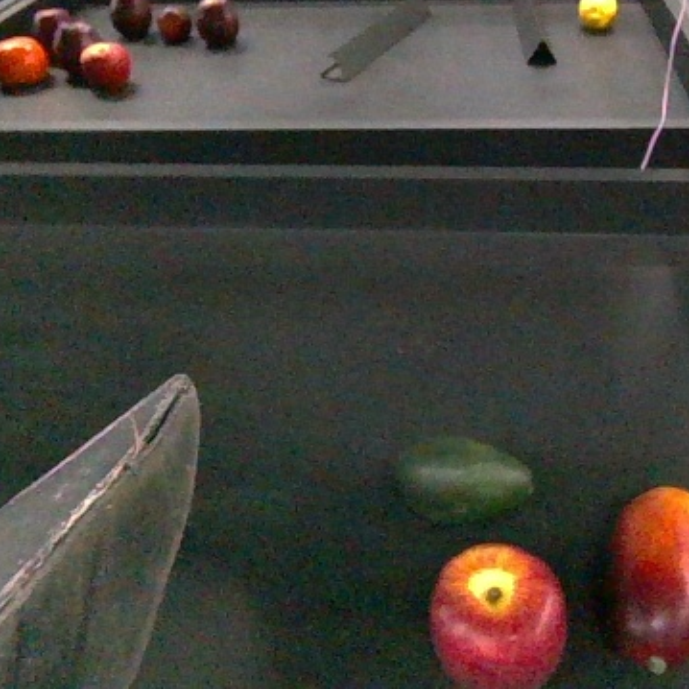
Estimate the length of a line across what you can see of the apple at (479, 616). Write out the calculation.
True size ≈ 7.8 cm
Endpoints: (430, 616), (567, 616)
Size in the image = 567 - 430 = 137 px
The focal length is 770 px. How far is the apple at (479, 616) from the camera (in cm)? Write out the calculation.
Depth = focal length × true size / size in the image = 770 × 7.8 / 137 = 43.8 cm
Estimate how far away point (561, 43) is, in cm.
134.9
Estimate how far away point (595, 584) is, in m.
0.502
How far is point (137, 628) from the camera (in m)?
0.084
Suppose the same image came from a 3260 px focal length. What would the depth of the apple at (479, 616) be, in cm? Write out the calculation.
Depth = focal length × true size / size in the image = 3260 × 7.8 / 137 = 185.6 cm
